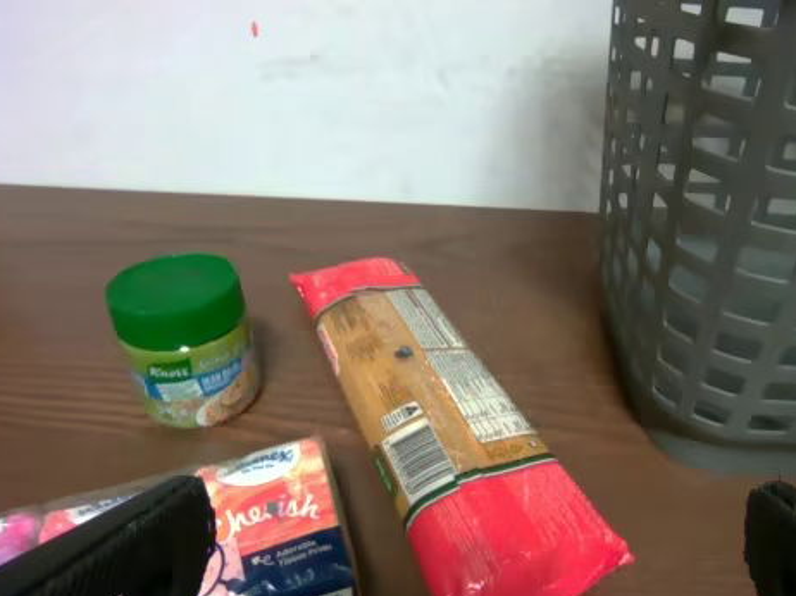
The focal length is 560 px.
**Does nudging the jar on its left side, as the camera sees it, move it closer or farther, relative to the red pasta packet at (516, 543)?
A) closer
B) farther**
A

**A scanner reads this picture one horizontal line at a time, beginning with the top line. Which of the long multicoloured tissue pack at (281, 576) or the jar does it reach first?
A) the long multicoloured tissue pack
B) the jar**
B

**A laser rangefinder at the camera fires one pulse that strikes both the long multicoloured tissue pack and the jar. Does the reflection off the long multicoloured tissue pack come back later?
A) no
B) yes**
A

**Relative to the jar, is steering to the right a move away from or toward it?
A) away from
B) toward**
A

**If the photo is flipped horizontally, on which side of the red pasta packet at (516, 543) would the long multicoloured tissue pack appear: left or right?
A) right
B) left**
A

